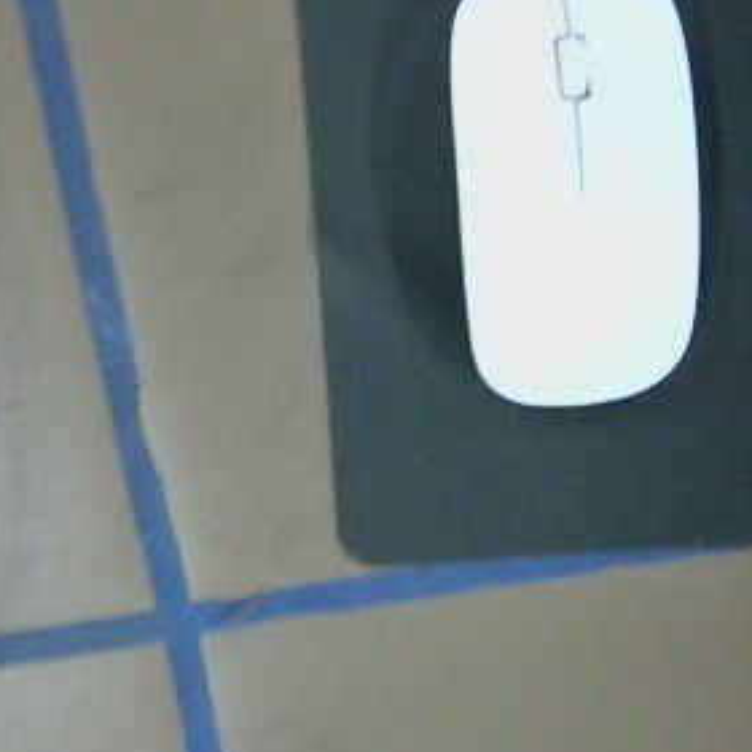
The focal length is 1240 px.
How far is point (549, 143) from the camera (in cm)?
30.2
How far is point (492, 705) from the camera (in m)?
0.354
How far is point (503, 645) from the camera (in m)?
0.350
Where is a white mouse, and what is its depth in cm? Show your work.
Pixel: (576, 119)
Edges: (457, 188), (698, 169)
Span in pixels = sqrt((698 - 457)^2 + (188 - 169)^2) = 242 px
Real span: about 5.9 cm
Depth = focal length * real span / span in pixels = 1240 * 5.9 / 242 = 30.2 cm
